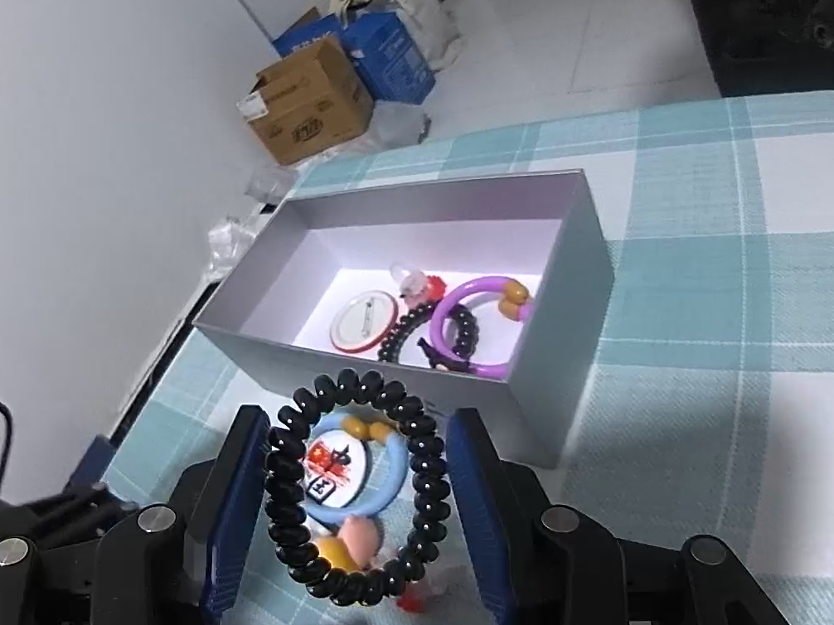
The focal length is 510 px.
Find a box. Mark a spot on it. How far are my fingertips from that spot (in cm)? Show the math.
Where the fingertips would meet: at (365, 427), depth ~ 12.9 cm
Box: at (308, 102), depth ~ 113.7 cm
Ahead = object depth - fingertip depth = 113.7 - 12.9 = 100.8 cm
Right of the fingertips ~ -12.4 cm
Down from the fingertips ~ -46.8 cm
Distance = sqrt(ahead**2 + right**2 + down**2) = sqrt(100.8**2 + (-12.4)**2 + (-46.8)**2) = 111.8 cm
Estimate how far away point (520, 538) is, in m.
0.069
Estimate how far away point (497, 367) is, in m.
0.210
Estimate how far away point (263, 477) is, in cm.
10.5
